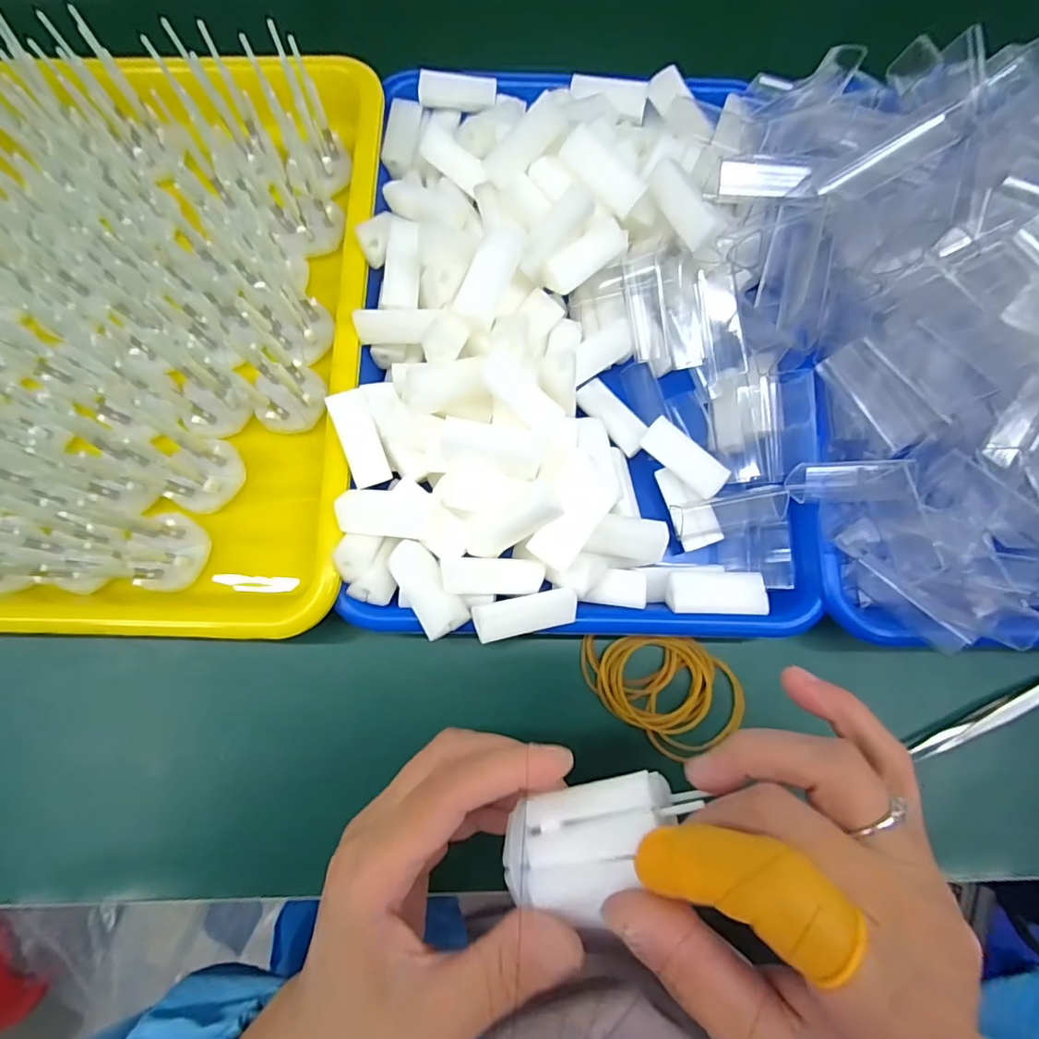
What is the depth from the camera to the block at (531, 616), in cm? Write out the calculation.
Edges: (474, 627), (577, 603)
Actual size across the line of sight ≈ 4.8 cm
Size in pixels = √((577 - 474)² + (627 - 603)²) = 106 px
Focal length ≈ 530 px
Distance from the camera = focal length × actual size / size in pixels = 530 × 4.8 / 106 = 24.0 cm
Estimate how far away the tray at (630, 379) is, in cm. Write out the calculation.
Edges: (566, 74), (566, 633)
Actual size across the line of sight ≈ 29.4 cm
Size in pixels = 633 - 74 = 559 px
Distance from the camera = focal length × actual size / size in pixels = 530 × 29.4 / 559 = 27.9 cm
